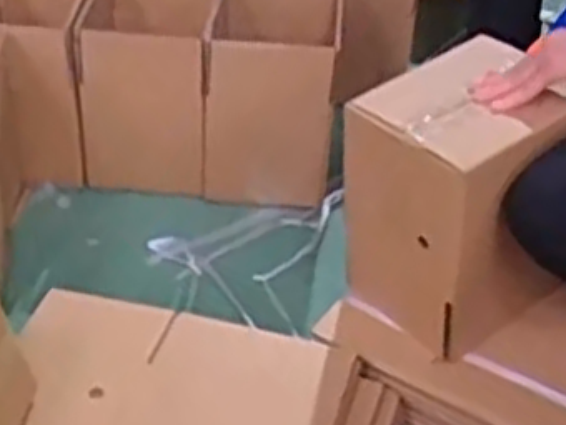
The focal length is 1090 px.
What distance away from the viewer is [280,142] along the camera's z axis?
1.357m

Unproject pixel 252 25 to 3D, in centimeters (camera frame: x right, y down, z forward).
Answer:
(-4.2, -25.3, 147.0)

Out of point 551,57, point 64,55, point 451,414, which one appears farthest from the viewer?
point 64,55

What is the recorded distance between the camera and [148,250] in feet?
4.320

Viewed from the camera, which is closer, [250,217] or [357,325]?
[357,325]

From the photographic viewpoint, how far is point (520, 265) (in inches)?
40.94

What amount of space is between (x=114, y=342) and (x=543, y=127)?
46.9cm

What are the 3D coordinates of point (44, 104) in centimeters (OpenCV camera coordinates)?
(-29.0, -13.1, 131.4)

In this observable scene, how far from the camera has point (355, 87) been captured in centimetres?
154.0

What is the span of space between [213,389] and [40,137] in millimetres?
457

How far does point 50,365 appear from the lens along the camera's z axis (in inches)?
42.03

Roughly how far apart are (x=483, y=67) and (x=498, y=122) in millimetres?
110

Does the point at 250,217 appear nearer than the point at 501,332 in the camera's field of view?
No

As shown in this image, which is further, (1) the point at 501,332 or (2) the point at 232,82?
(2) the point at 232,82

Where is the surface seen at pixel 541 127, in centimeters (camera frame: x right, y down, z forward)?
(24.2, -7.9, 102.0)

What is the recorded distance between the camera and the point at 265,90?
1.308m

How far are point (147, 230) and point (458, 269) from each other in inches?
17.77

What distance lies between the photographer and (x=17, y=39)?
4.108 ft

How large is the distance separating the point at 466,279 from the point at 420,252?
0.178 feet

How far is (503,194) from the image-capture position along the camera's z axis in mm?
998

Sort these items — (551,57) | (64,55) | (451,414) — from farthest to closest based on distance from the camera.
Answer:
1. (64,55)
2. (451,414)
3. (551,57)

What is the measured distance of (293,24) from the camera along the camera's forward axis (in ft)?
4.798

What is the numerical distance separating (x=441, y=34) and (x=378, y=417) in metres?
0.877
